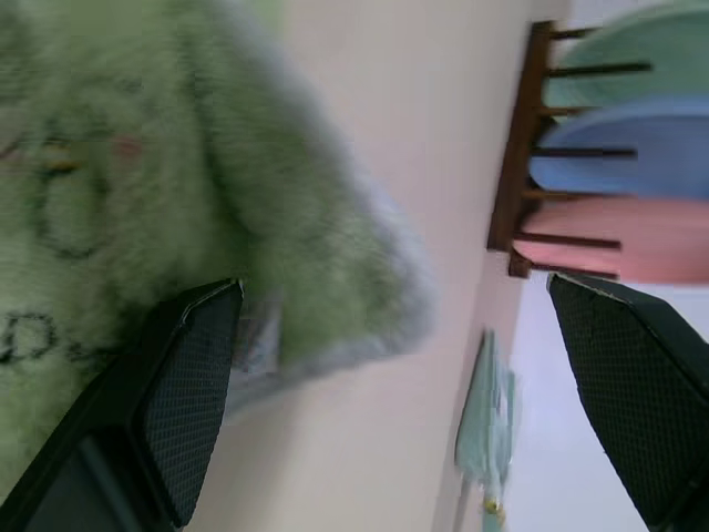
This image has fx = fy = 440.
<question>If I'm looking through this camera, how far away is the point at [119, 176]? Answer in cm. Tell me briefly.</question>
<answer>Roughly 7.4 cm from the viewpoint.</answer>
<question>how far away is the point at [245, 100] from the camera in this shot
Answer in cm. Tell me briefly.</question>
<answer>Estimated at 8.5 cm.</answer>
<question>Between the point at [110, 392] and the point at [268, 365], which is further from where the shot was taken? Tell me briefly.</question>
<answer>The point at [268, 365], by depth.</answer>
<question>Range to the point at [170, 428]? Answer in cm. Tell me briefly.</question>
<answer>That's 6.5 cm.</answer>
<question>Is the point at [28, 176] in front of the point at [365, 282], as seen from the camera? (Y/N)</question>
<answer>Y</answer>
<question>Between the point at [365, 282] and the point at [170, 428], how far is it? Answer in cm. Tell me briefly.</question>
<answer>Somewhere around 5.0 cm.</answer>
<question>What's the straight distance from the point at [119, 176] over to the point at [268, 365]? Answer in cm. Tell me briefly.</question>
<answer>approx 5.3 cm</answer>
<question>Find the real distance, not the image one, between the point at [110, 392] and the point at [28, 176]. Answer in cm. Tell me briefly.</question>
<answer>3.5 cm or so.</answer>
